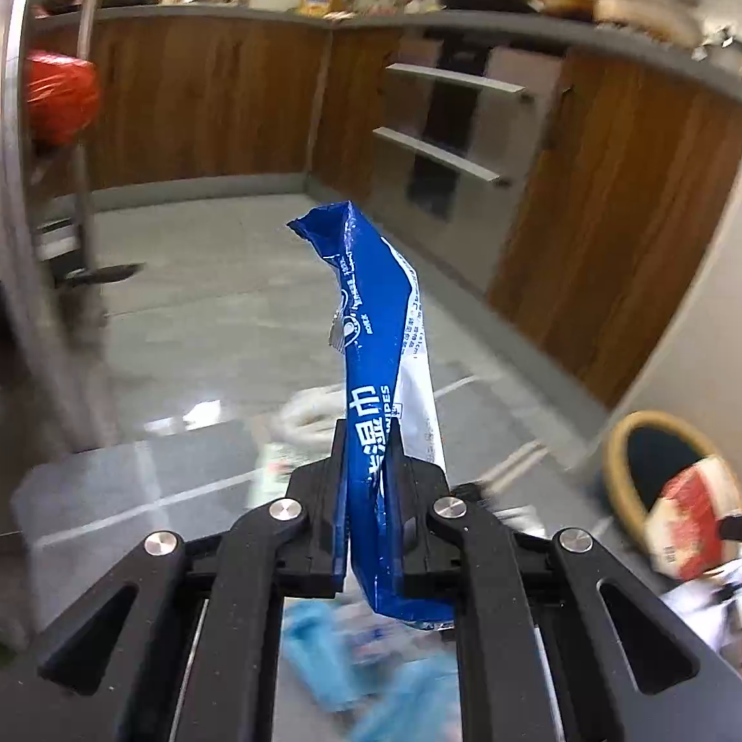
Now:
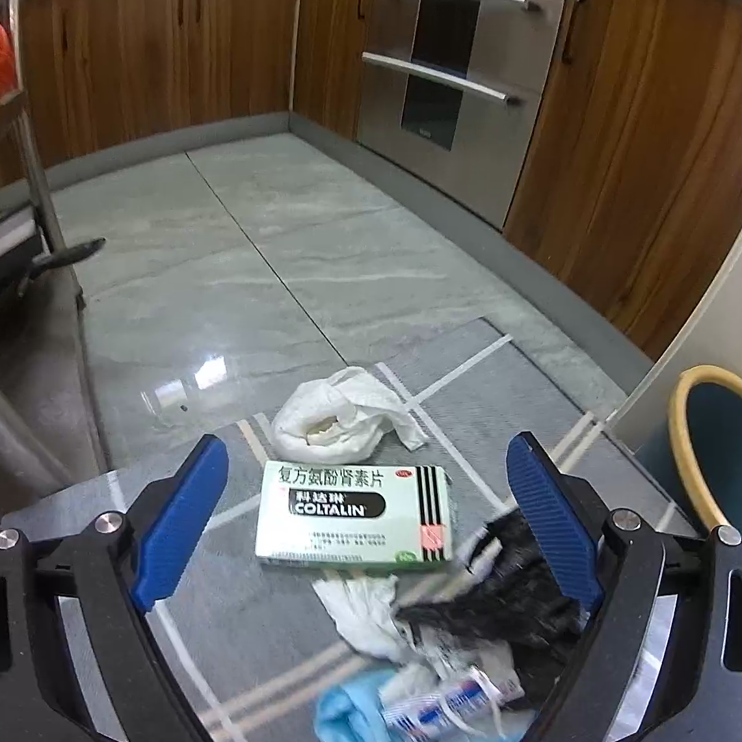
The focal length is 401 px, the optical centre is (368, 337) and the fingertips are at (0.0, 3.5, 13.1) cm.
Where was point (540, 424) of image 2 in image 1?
[493, 445]
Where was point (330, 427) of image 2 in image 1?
[317, 423]
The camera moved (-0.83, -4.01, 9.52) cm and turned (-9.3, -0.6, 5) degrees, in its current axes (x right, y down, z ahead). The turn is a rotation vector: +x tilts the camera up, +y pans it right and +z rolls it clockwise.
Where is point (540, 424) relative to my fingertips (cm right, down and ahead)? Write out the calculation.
Same point in image 1: (493, 445)
Lens distortion: large, but it mostly cancels out here
With the camera's turn undone = (493, 445) rotated by (9.3, 0.6, -5) degrees = (500, 367)
Shift in y = 367 - 424 = -57 px
Pixels from centre = 367 - 337 = 30 px
Depth = (focal length · move down - pixels from centre · move ahead) / shift = (401 · (-4.01) - 30 · 9.52) / (-57) = (-1608.01 - 285.6) / (-57) = -1893.61 / (-57) = 33.2 cm
Right of the camera ≈ 15.6 cm
Down from the camera ≈ 7.8 cm
Offset = (right, down, depth) - fingertips = (15.6, 7.8, 33.2) - (0.0, 3.5, 13.1) = (15.6, 4.3, 20.1) cm
Between the fingers? no
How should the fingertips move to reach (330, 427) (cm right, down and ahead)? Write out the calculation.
Same point in image 1: (317, 423)
Lens distortion: small
With the camera's turn undone = (317, 423) rotated by (9.3, 0.6, -5) degrees = (327, 360)
Shift in y = 360 - 427 = -67 px
Pixels from centre = 360 - 337 = 23 px
Depth = (focal length · move down - pixels from centre · move ahead) / shift = (401 · (-4.01) - 23 · 9.52) / (-67) = (-1608.01 - 218.96) / (-67) = -1826.97 / (-67) = 27.3 cm
Right of the camera = (x - centre x) · depth / focal length = (330 - 368) · 27.3 / 401 = -2.6 cm
Down from the camera = (y - centre y) · depth / focal length = (427 - 337) · 27.3 / 401 = 6.1 cm
Offset = (right, down, depth) - fingertips = (-2.6, 6.1, 27.3) - (0.0, 3.5, 13.1) = (-2.6, 2.6, 14.2) cm
Between the fingers? no
